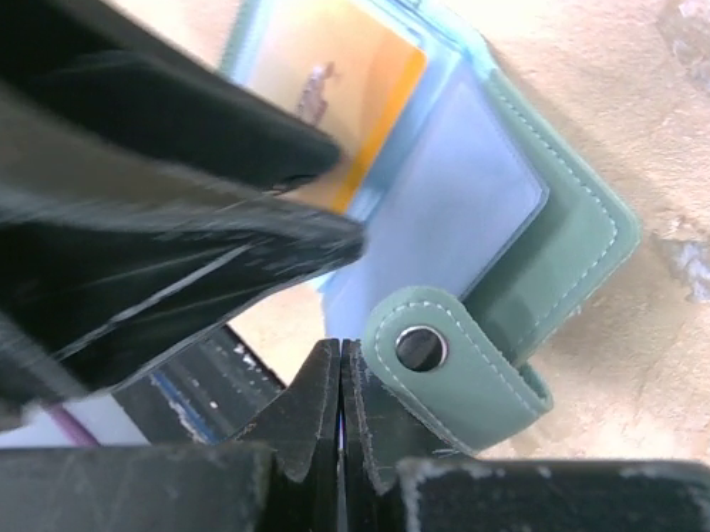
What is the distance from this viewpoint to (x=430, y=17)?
153 millimetres

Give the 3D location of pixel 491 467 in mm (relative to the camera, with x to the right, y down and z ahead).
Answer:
(8, 12, 33)

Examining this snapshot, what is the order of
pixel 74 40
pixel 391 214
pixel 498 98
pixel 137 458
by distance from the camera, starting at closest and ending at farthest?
1. pixel 137 458
2. pixel 74 40
3. pixel 498 98
4. pixel 391 214

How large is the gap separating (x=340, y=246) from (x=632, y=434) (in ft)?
0.321

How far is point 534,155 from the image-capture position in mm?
124

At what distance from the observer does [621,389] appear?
0.507ft

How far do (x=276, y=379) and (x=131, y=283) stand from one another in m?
0.133

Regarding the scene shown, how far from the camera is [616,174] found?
14.1 cm

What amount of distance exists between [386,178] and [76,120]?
0.272 ft

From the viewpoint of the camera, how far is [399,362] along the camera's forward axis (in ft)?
0.350

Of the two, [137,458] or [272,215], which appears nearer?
[137,458]

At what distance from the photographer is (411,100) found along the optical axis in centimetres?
15.8

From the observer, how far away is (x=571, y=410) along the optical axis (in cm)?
16.5

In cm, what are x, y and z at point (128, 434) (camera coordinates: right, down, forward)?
(-13.6, 10.2, 33.0)

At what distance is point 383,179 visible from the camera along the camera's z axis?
0.547ft

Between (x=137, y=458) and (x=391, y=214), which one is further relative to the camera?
(x=391, y=214)

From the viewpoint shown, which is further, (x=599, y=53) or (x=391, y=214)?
(x=391, y=214)

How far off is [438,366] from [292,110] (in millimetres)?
110

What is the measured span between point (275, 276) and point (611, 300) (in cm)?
8.9

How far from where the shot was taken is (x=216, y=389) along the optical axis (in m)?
0.267

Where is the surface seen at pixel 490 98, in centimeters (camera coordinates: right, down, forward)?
(3.2, -3.9, 13.2)

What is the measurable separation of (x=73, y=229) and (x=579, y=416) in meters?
0.143

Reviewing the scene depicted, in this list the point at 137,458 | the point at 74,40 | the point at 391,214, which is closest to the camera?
the point at 137,458
